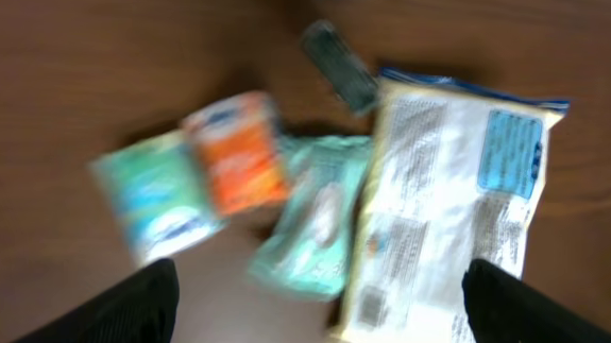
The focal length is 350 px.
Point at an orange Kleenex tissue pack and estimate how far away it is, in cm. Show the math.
Location: (228, 129)
Edges: (224, 100), (251, 206)
Span in pixels = sqrt((251 - 224)**2 + (206 - 100)**2) = 109 px
True span ~ 7.4 cm
Distance from the camera = focal length * true span / span in pixels = 350 * 7.4 / 109 = 23.8 cm
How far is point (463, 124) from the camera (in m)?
0.24
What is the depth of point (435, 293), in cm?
22.6
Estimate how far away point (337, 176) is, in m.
0.24
